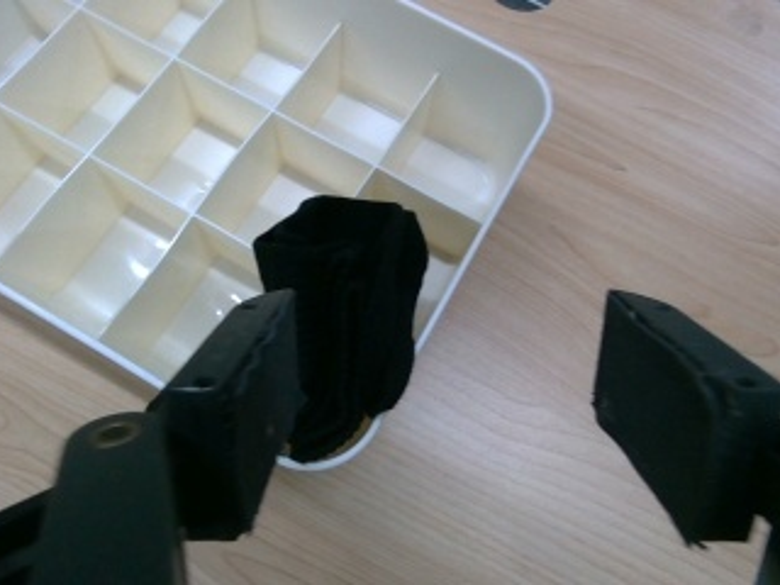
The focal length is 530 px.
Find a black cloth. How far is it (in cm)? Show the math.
Location: (359, 335)
Endpoints: (331, 196), (370, 415)
Apparent size = √((370 - 331)² + (415 - 196)²) = 222 px
True size ≈ 8.4 cm
Depth = focal length · true size / apparent size = 530 · 8.4 / 222 = 20.1 cm
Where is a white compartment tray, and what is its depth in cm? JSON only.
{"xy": [118, 130], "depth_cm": 24.7}
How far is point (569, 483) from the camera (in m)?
0.26
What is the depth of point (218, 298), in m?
0.27
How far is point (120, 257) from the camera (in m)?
0.27
